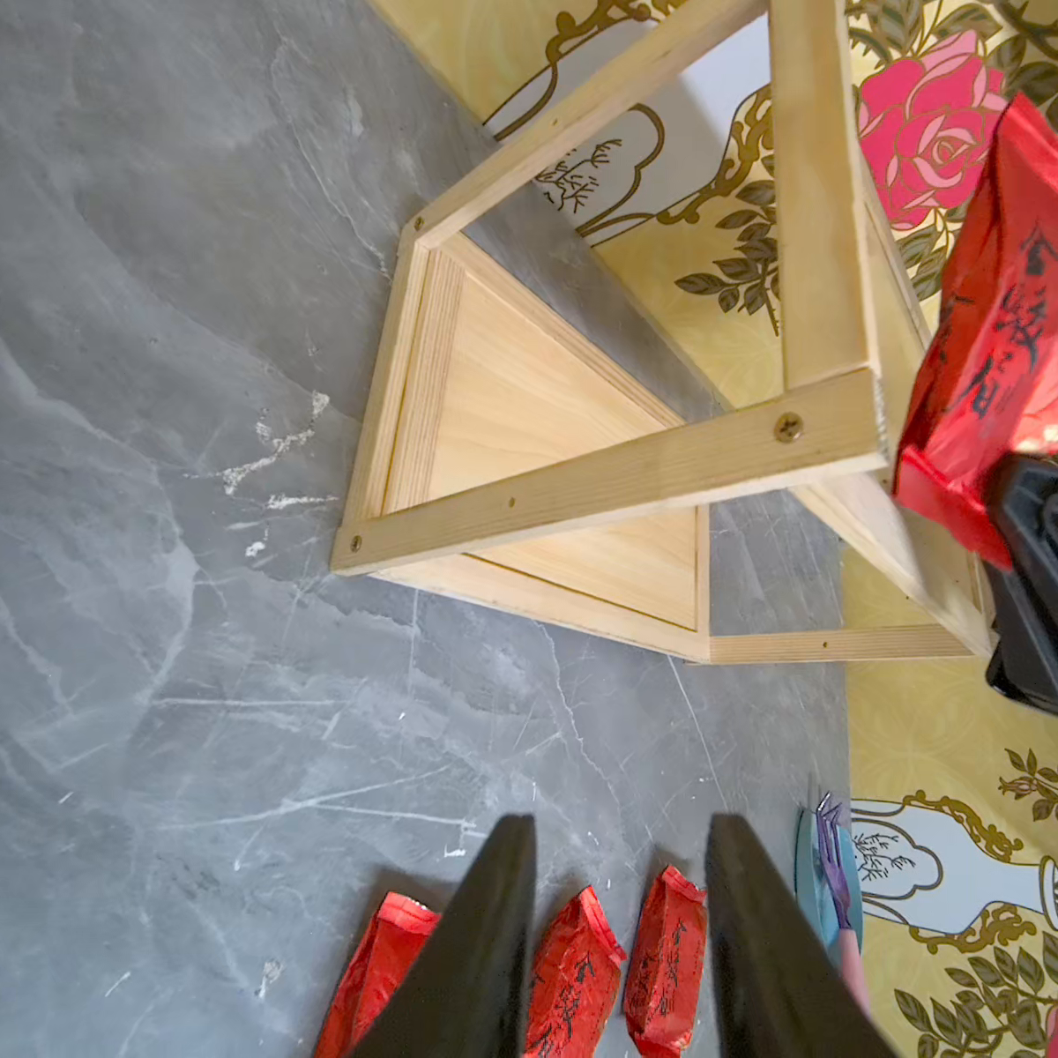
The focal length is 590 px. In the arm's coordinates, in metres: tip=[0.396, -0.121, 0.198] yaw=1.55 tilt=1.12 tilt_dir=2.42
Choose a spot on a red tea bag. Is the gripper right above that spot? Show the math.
Red tea bag: at (399, 927)
Going straight down, the gripper lands at: (171, 771)
Gap right in the image ~ 0.090 m
Gap up in the image ~ -0.064 m
Image right, in the arm's axes = (cos(yaw), sin(yaw)) = (cos(1.55), sin(1.55)) = (0.021, 1.000)
Image up, in the arm's axes = (-sin(yaw), cos(yaw)) = (-1.000, 0.021)
Move = gap right * image right + gap up * image up = 0.090 * (0.021, 1.000) + (-0.064) * (-1.000, 0.021) = (0.066, 0.089) m
Goal = tip + move = (0.396, -0.121) + (0.066, 0.089) = (0.462, -0.032) m
Length of the move = sqrt(0.066**2 + 0.089**2) = 0.111 m
Lined up (within 0.02 m)? 0.111 >= 0.02, so no
